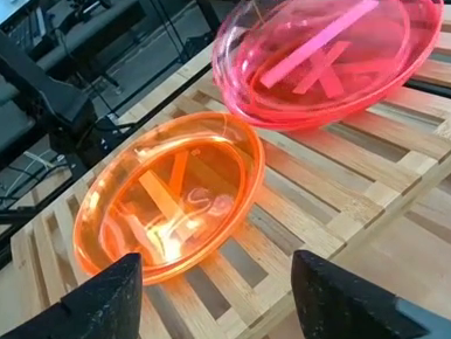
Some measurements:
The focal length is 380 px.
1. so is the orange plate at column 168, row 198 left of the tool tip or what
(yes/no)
Yes
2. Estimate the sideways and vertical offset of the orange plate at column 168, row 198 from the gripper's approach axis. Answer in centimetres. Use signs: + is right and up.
[-2.2, -4.4]
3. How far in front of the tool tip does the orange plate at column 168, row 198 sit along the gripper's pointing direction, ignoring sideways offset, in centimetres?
17.8
